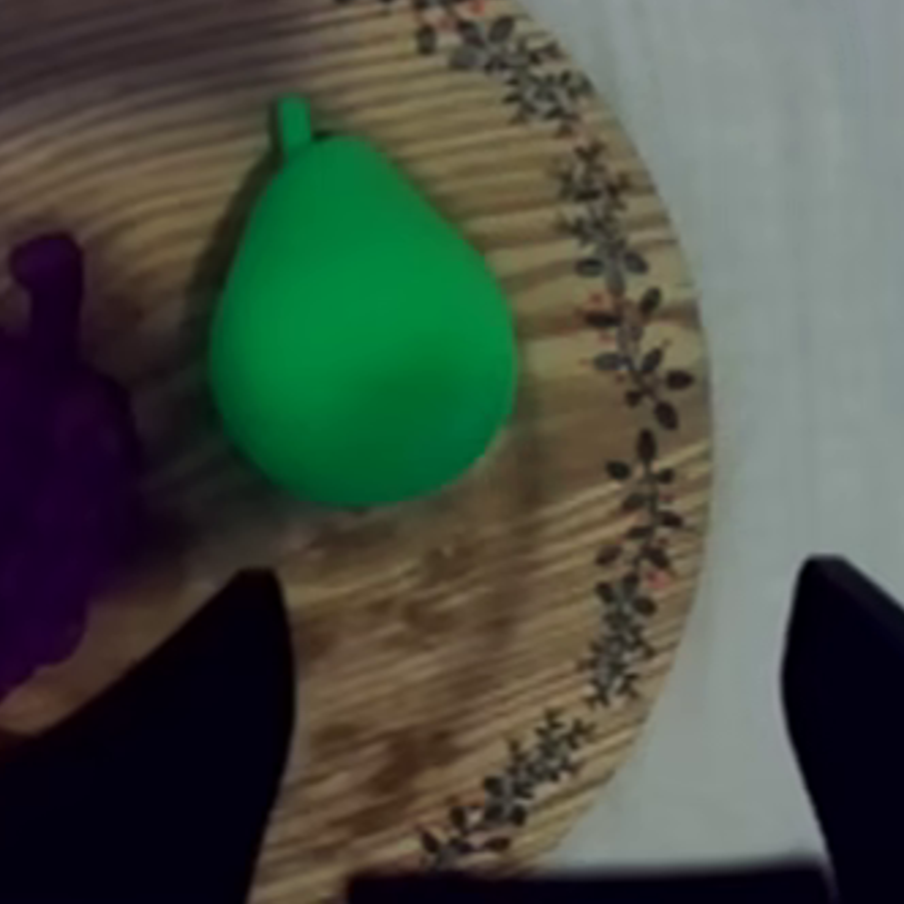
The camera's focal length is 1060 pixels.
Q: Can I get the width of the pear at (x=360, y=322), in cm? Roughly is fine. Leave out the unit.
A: 7
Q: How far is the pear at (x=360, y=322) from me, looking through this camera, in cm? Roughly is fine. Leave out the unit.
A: 22
